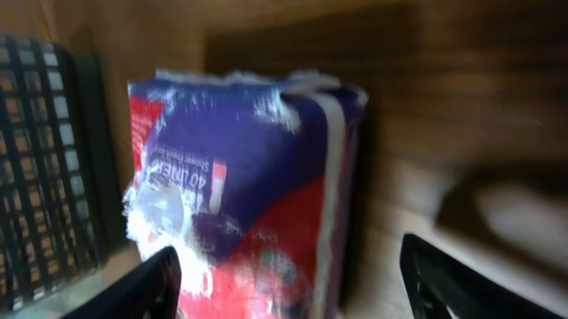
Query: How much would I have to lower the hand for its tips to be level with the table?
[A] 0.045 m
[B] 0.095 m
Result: [A] 0.045 m
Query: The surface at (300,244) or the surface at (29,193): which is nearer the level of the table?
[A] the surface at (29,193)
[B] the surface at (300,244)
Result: [B] the surface at (300,244)
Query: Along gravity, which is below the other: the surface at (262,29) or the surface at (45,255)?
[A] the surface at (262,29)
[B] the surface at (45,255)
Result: [A] the surface at (262,29)
